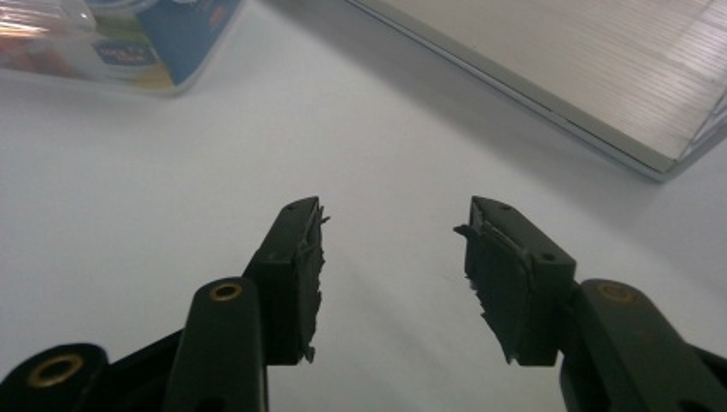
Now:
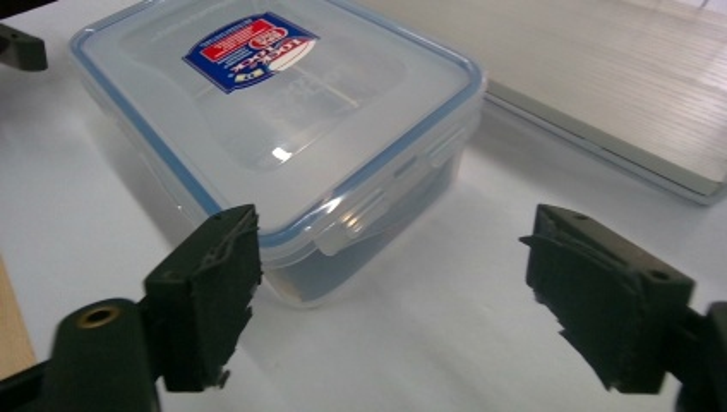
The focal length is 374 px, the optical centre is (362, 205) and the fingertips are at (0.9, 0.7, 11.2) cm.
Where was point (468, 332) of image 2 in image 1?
[424, 302]
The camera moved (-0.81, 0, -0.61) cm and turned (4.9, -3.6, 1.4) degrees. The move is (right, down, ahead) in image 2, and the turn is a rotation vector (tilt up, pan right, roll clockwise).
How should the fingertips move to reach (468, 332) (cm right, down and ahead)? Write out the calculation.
Same point in image 1: (424, 302)
Lens distortion: small
Without the rotation = (424, 302) rotated by (-4.9, 3.6, -1.4) degrees = (453, 337)
Shift in x = 453 - 468 = -15 px
Pixels from centre = 453 - 362 = 91 px
Depth = (focal length · move right - pixels from centre · move ahead) / shift = (374 · (-0.81) - 91 · (-0.61)) / (-15) = (-302.94 - (-55.51)) / (-15) = -247.43 / (-15) = 16.5 cm
Right of the camera = (x - centre x) · depth / focal length = (468 - 362) · 16.5 / 374 = 4.7 cm
Down from the camera = (y - centre y) · depth / focal length = (332 - 205) · 16.5 / 374 = 5.6 cm
From the fingertips = (right, down, depth) - fingertips = (4.7, 5.6, 16.5) - (0.9, 0.7, 11.2) = (3.8, 4.9, 5.3) cm
Between the fingers? no
